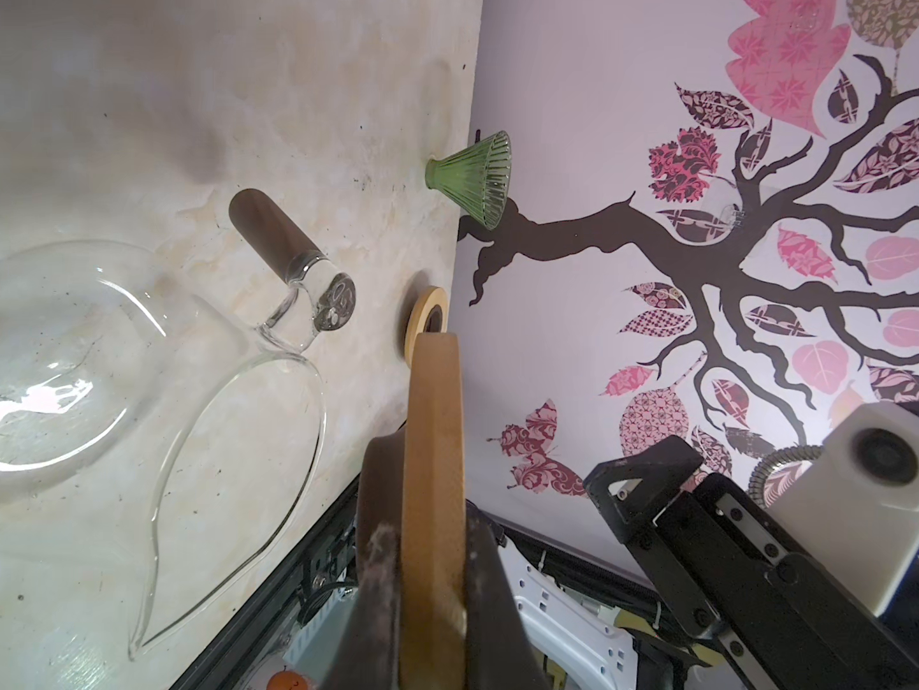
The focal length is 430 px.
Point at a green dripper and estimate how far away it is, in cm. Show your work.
Pixel: (472, 175)
Edges: (463, 150), (494, 227)
Size in pixels = sqrt((494 - 463)**2 + (227 - 150)**2) = 83 px
Actual size ~ 8.4 cm
Depth = focal length * actual size / size in pixels = 430 * 8.4 / 83 = 43.5 cm
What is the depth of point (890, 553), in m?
0.18
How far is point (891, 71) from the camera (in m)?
0.45
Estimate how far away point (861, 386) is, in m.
0.53
